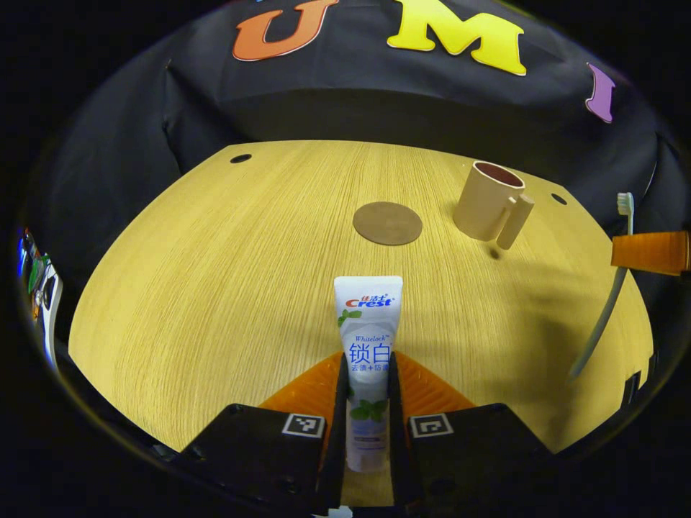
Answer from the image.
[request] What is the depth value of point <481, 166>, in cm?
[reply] 24.6
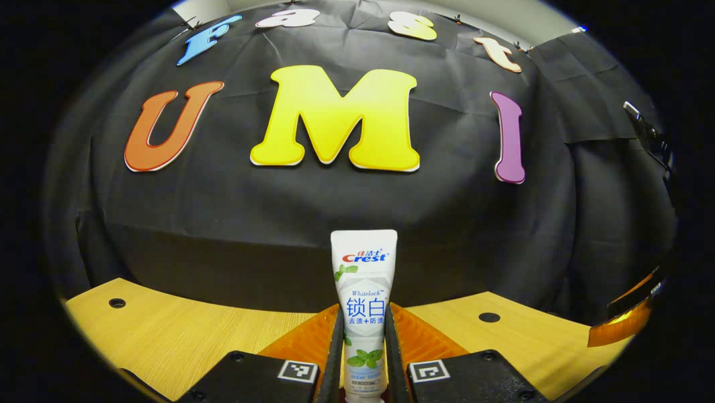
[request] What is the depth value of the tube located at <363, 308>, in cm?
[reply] 12.1
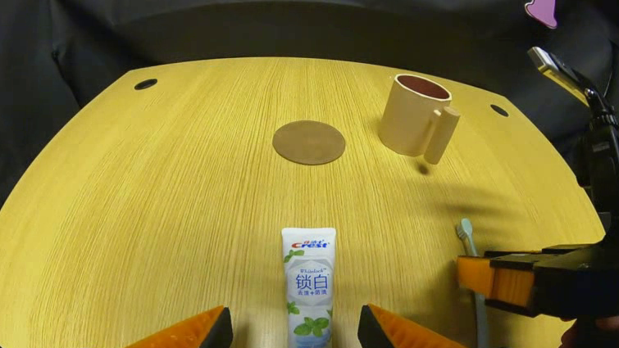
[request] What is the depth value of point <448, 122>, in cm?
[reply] 23.6
